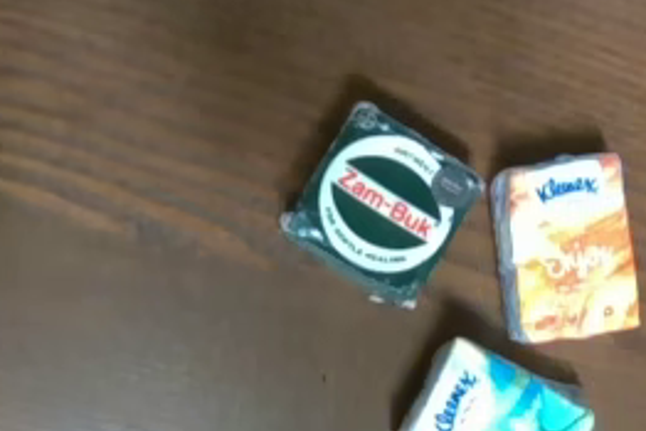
**If this photo were printed as a transparency, would the pale teal Kleenex pack at column 499, row 429 appear on the left or right when viewed face-down?**
Left.

**To set a sponge in the opposite half of the image from the orange Kleenex pack at column 565, row 247, should the robot put it in the right or left half?**
Left.

**Which vertical rule-of-thirds line is the pale teal Kleenex pack at column 499, row 429 farther from: right or left?**
Left.

